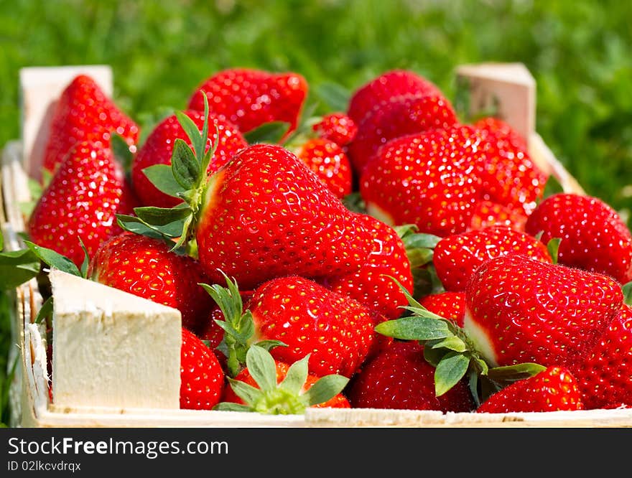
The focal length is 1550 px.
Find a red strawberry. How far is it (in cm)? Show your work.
Location: (276, 222)
Endpoints: (200, 206), (372, 246)
Apparent size = √((372 − 200)² + (246 − 206)²) = 177 px
Physical size ≈ 5.0 cm
Distance = focal length × physical size / apparent size = 1550 × 5.0 / 177 = 43.8 cm
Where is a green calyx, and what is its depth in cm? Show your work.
Location: (451, 352)
Endpoints: (389, 320), (505, 385)
Apparent size = √((505 − 389)² + (385 − 320)²) = 133 px
Physical size ≈ 3.7 cm
Distance = focal length × physical size / apparent size = 1550 × 3.7 / 133 = 43.1 cm
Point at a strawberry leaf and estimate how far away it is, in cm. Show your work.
Location: (414, 329)
Endpoints: (375, 327), (452, 332)
Apparent size = √((452 − 375)² + (332 − 327)²) = 77 px
Physical size ≈ 2.1 cm
Distance = focal length × physical size / apparent size = 1550 × 2.1 / 77 = 42.3 cm
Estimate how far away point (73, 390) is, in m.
0.40
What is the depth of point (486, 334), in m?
0.43
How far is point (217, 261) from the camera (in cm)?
43.8
